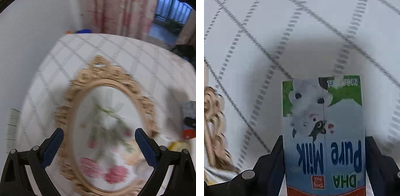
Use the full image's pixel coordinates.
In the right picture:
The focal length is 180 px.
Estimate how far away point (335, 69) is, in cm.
14.6
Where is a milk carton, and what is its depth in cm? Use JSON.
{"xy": [323, 144], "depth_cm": 9.7}
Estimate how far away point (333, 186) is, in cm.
9.2
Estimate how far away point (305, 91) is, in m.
0.104
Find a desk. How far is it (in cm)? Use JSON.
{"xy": [356, 13], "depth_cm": 15.1}
